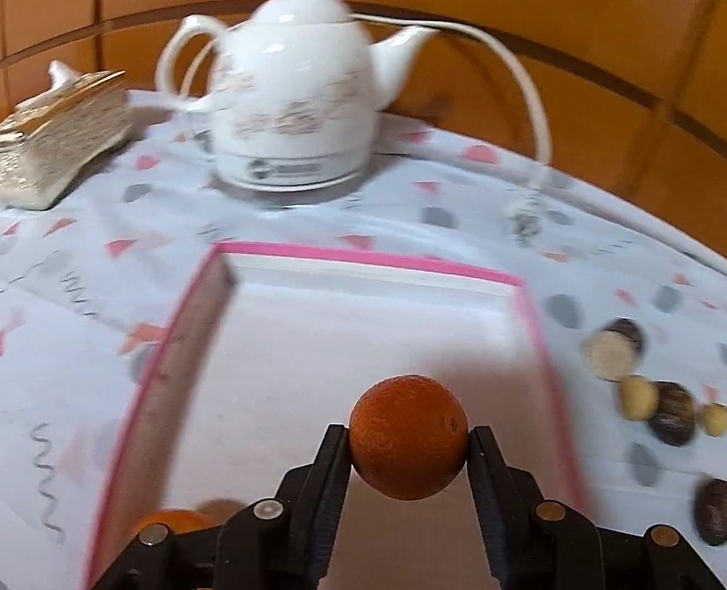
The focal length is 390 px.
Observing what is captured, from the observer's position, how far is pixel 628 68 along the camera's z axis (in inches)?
11.20

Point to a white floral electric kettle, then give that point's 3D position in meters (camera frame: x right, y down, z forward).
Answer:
(297,100), at (-0.051, -0.142, 0.257)

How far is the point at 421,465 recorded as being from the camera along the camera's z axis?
0.328ft

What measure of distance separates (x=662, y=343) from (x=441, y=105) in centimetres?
32.3

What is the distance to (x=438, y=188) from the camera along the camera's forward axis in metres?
0.360

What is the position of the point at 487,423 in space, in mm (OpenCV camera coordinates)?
(62, 65, 183)

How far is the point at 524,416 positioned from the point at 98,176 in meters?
0.450

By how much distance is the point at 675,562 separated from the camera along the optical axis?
0.042 m

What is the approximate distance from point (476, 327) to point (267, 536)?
7.41 inches

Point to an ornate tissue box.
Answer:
(58, 141)

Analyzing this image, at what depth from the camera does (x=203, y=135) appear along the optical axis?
1.114 feet

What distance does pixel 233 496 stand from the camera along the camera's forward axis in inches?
5.72

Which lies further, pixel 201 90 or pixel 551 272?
pixel 201 90

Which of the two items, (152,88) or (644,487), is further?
(152,88)

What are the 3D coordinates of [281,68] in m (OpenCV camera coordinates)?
(-0.063, -0.165, 0.245)

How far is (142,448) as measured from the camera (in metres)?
0.142

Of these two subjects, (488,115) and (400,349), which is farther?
(488,115)

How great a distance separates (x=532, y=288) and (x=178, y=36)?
1.165ft

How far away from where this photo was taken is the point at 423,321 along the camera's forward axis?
229 mm
